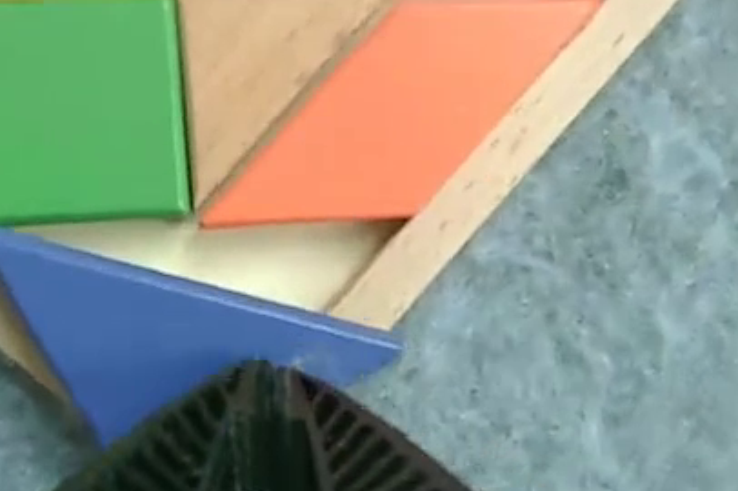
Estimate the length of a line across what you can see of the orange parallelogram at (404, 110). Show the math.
Real size ≈ 2.6 cm
Opposite edges: (347, 57), (461, 163)
Apparent size = √((461 - 347)² + (163 - 57)²) = 156 px
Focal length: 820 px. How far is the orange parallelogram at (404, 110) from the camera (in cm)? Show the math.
Distance from the camera = focal length · real size / apparent size = 820 · 2.6 / 156 = 13.7 cm
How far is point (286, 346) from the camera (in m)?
0.127
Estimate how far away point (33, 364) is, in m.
0.130
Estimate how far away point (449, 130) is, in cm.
13.5
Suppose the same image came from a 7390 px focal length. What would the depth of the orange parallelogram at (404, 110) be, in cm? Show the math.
Distance from the camera = focal length · real size / apparent size = 7390 · 2.6 / 156 = 123.2 cm
